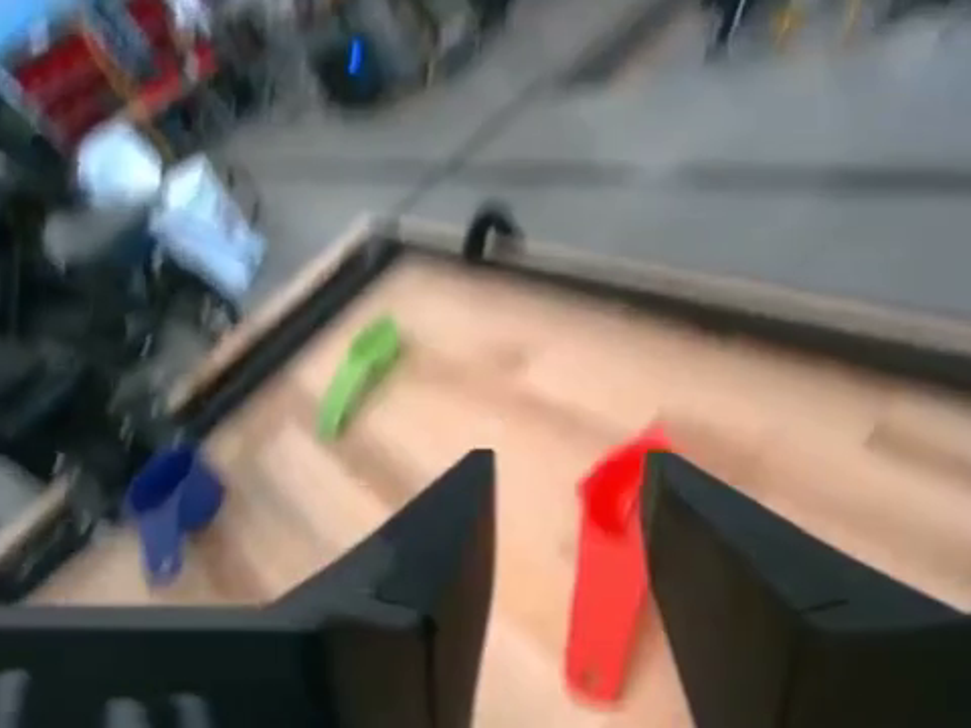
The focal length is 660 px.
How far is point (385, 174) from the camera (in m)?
3.918
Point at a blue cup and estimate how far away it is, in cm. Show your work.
Position in the image: (166, 504)
Endpoints: (142, 547), (200, 456)
Apparent span = sqrt((200 - 142)**2 + (547 - 456)**2) = 108 px
Real span ~ 8.7 cm
Distance from the camera = focal length * real span / apparent span = 660 * 8.7 / 108 = 53.2 cm
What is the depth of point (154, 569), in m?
0.496
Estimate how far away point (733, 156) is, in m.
2.485
